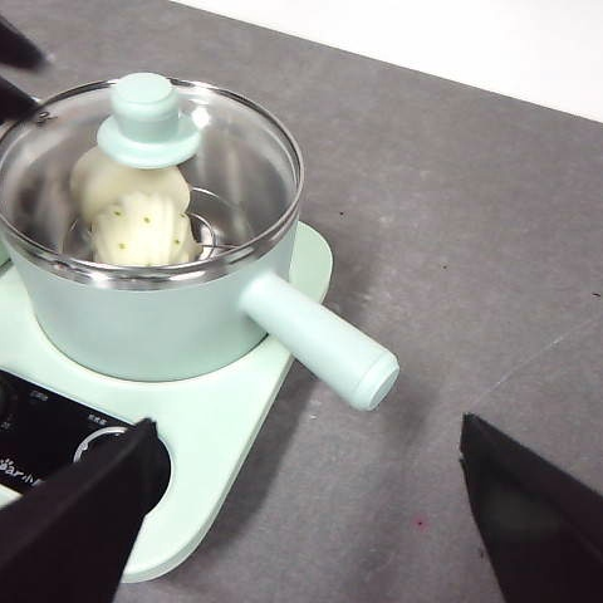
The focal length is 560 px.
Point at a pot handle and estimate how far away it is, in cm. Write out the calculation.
Pixel: (342, 354)
Opposite edges: (254, 281), (387, 392)
Size in pixels = sqrt((387 - 254)^2 + (392 - 281)^2) = 173 px
Physical size ≈ 8.4 cm
Distance = focal length * physical size / size in pixels = 560 * 8.4 / 173 = 27.2 cm
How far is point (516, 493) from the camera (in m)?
0.094
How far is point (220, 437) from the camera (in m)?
0.293
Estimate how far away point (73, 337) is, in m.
0.294
